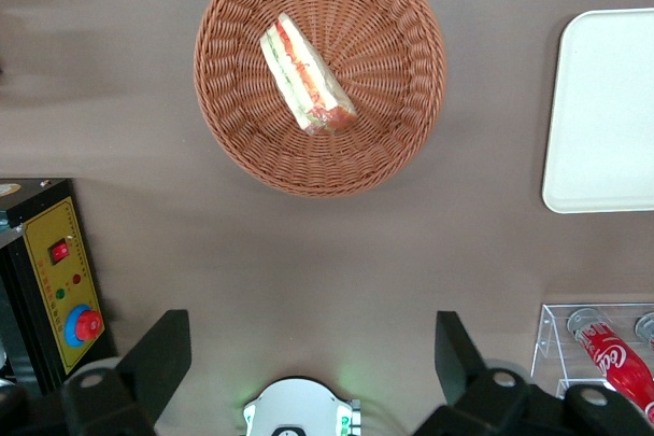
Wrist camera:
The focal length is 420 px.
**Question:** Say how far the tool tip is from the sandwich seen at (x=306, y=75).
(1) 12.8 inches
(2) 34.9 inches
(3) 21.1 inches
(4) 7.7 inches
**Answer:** (1)

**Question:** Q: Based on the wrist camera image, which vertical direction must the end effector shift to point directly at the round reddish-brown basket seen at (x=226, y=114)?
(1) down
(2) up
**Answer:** (2)

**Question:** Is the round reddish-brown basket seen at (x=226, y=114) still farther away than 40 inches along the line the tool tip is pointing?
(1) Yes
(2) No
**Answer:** (2)

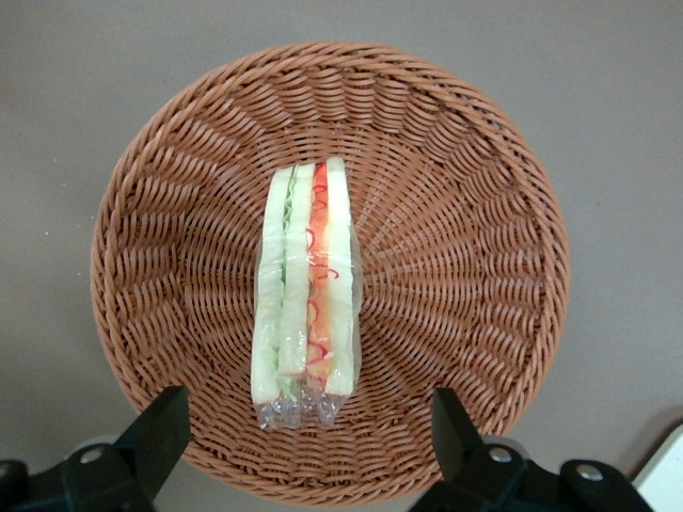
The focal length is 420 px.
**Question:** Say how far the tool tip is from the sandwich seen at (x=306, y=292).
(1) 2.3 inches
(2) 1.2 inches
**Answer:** (1)

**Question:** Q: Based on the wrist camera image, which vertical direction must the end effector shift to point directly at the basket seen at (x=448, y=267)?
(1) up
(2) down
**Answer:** (1)

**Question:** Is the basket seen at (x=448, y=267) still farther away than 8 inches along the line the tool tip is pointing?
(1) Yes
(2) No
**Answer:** (2)

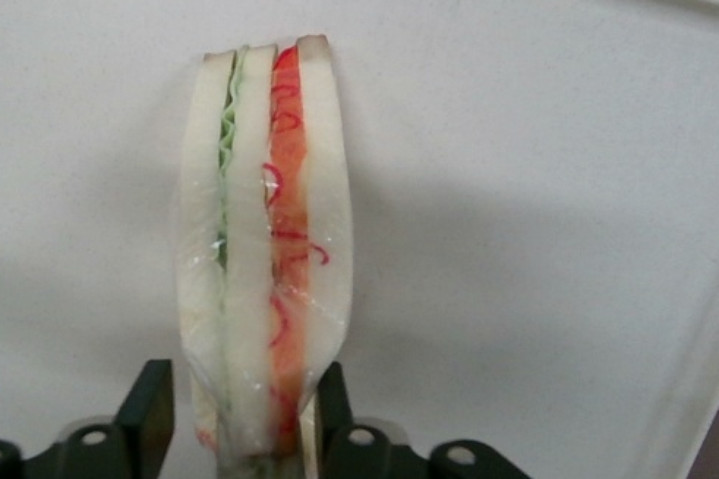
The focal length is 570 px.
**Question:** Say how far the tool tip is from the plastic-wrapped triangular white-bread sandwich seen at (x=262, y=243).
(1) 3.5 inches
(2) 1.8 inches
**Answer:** (2)

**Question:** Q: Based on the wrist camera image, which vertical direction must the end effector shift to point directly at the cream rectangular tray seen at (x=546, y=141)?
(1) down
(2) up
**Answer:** (2)

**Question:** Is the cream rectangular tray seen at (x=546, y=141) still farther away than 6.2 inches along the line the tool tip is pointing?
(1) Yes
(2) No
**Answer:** (2)

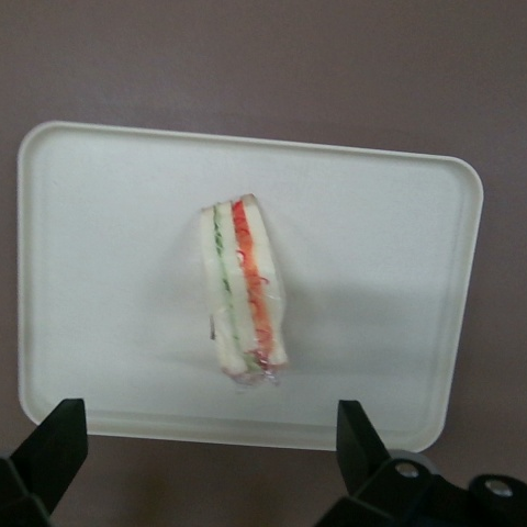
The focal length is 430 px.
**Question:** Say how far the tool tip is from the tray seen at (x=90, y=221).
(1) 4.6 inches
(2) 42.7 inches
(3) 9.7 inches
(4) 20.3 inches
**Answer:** (3)

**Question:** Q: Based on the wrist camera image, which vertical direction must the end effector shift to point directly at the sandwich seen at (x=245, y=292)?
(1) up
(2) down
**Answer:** (1)

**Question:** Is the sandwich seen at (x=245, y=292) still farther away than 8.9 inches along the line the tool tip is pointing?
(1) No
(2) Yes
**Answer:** (1)

